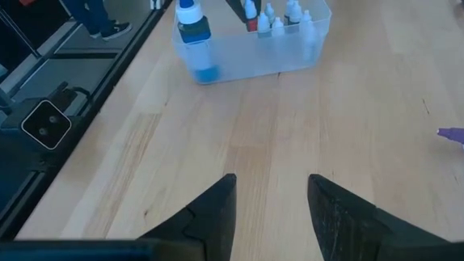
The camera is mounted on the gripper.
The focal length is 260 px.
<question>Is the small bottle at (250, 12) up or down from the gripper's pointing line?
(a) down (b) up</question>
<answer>(b)</answer>
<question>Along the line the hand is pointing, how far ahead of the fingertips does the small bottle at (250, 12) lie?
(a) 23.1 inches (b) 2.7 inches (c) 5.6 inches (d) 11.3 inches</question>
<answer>(d)</answer>
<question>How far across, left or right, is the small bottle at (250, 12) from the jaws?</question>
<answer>left by 0.5 inches</answer>
